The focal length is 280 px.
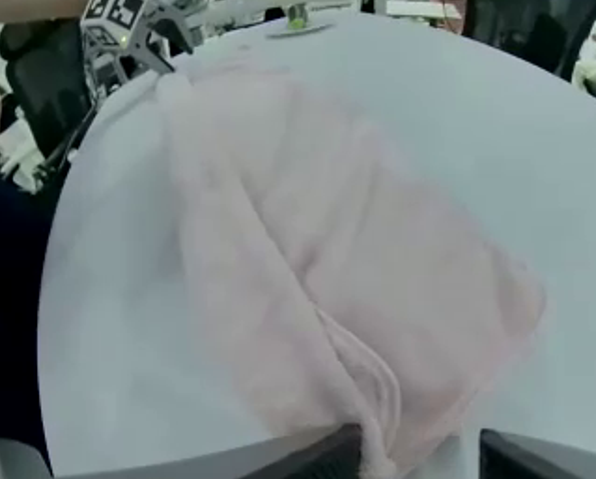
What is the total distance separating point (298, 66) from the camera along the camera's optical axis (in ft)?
1.364

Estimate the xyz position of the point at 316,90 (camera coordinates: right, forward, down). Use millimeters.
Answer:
(12, 329, -172)

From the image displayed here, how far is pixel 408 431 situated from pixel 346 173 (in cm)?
17.5

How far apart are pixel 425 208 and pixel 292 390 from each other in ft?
0.442

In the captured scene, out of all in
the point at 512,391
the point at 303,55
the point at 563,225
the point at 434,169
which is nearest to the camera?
the point at 512,391

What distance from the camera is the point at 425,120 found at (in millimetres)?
248

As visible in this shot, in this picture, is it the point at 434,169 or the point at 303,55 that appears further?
the point at 303,55

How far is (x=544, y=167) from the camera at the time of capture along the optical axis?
0.571ft

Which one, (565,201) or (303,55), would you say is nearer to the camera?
(565,201)

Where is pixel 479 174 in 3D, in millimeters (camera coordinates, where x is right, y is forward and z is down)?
(131, 185, -55)

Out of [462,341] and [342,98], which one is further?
[342,98]

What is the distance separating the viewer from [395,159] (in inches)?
8.35

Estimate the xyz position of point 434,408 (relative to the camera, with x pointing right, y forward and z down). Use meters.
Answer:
(0.055, 0.099, 0.075)

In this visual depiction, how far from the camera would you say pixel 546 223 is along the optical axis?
0.141 metres

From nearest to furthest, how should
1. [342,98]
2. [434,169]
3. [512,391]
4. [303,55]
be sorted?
1. [512,391]
2. [434,169]
3. [342,98]
4. [303,55]

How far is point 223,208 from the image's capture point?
7.34 inches

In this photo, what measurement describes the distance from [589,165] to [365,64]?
1.037 ft

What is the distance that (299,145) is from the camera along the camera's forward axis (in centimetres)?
25.0

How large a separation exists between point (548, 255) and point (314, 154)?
0.626 feet

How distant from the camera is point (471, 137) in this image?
8.54 inches

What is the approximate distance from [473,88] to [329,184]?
237 millimetres

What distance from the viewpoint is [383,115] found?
0.877 feet

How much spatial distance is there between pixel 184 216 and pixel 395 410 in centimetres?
18.8
